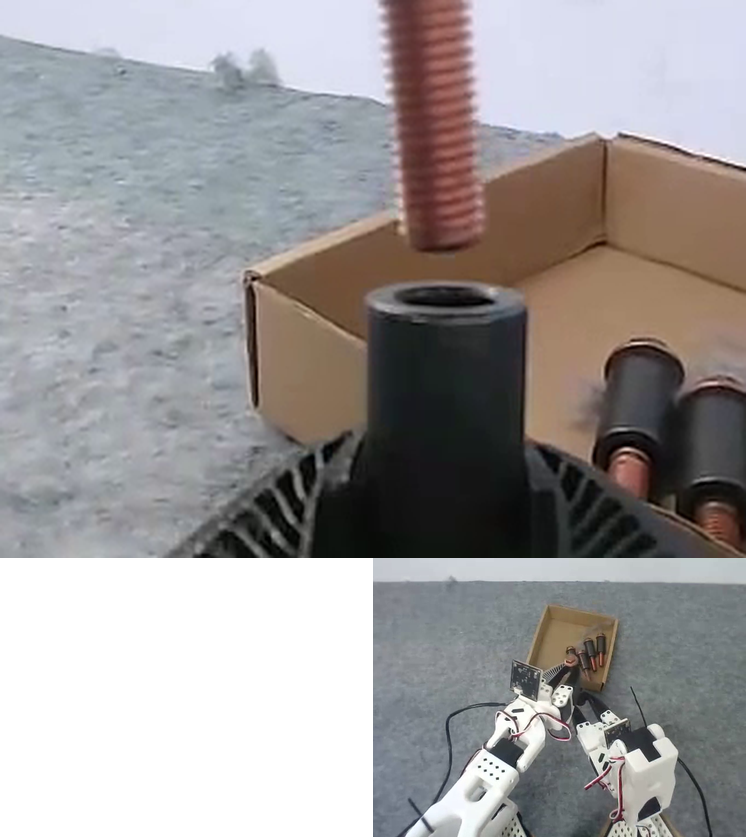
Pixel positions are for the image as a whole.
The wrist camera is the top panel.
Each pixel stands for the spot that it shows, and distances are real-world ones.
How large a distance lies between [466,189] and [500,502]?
0.036m

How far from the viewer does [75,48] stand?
600mm

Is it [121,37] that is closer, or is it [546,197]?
[546,197]

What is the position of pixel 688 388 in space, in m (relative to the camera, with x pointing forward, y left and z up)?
(0.234, -0.077, -0.027)

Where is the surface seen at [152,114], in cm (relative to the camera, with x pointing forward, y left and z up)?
(49.0, 10.4, 7.9)

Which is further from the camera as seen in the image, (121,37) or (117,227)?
(121,37)

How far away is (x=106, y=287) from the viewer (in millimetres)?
333

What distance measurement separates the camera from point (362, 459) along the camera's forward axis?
0.393ft

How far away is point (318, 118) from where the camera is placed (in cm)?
47.9

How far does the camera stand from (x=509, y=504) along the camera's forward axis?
11.3 centimetres

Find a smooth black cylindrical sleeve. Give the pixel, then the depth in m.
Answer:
[443,408], 0.109 m

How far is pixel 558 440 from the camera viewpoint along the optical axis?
246 millimetres

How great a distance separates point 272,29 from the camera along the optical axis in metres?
0.517

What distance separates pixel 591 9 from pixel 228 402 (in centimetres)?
24.8

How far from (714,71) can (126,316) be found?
0.830 ft

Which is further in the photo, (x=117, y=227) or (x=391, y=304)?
(x=117, y=227)

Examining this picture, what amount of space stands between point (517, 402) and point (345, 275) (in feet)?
0.489

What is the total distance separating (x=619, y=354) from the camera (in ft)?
0.810
